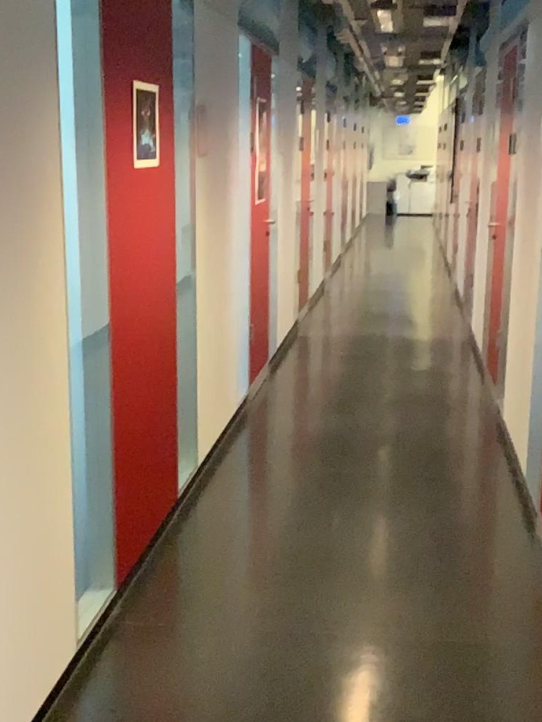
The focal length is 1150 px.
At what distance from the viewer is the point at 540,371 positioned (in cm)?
452

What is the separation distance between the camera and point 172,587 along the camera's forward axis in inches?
163

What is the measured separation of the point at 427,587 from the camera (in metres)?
4.11

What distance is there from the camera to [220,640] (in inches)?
144

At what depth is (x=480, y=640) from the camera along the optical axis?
364 cm

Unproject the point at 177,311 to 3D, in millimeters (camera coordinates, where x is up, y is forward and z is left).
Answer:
(197, 4666, 375)

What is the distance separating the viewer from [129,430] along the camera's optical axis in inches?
163

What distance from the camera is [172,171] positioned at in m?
4.46

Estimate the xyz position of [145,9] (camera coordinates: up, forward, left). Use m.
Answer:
(1.25, 4.17, 0.45)

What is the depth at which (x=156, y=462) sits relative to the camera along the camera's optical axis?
176 inches

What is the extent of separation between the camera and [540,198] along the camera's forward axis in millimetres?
4546
